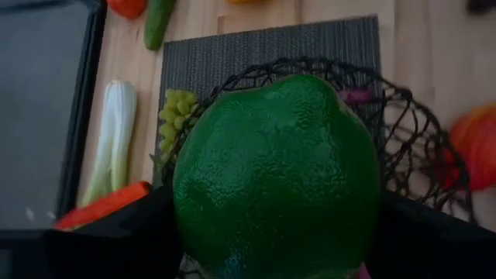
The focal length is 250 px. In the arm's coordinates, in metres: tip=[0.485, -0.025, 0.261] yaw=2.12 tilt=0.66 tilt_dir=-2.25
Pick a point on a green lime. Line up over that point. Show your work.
Green lime: at (275, 178)
Where the gripper would land: (273, 185)
Offset right in the picture: about 0.008 m
Offset up in the picture: about -0.002 m
Picture right, in the arm's axes = (cos(yaw), sin(yaw)) = (cos(2.12), sin(2.12)) = (-0.522, 0.853)
Picture up, in the arm's axes = (-sin(yaw), cos(yaw)) = (-0.853, -0.522)
Move = offset right * picture right + offset up * picture up = 0.008 * (-0.522, 0.853) + (-0.002) * (-0.853, -0.522) = (-0.002, 0.008) m
Target = tip + move = (0.485, -0.025) + (-0.002, 0.008) = (0.483, -0.017) m
Distance to move = sqrt((-0.002)^2 + 0.008^2) = 0.008 m
Lined up already (within 0.02 m)? 0.008 < 0.02, so yes
